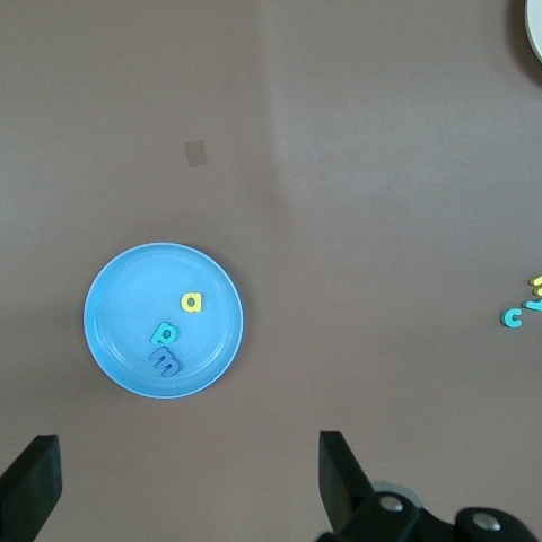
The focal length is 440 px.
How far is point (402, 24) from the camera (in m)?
0.523
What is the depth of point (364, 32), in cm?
52.5
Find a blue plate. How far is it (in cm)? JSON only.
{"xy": [164, 311], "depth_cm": 56.1}
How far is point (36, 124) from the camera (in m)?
0.539
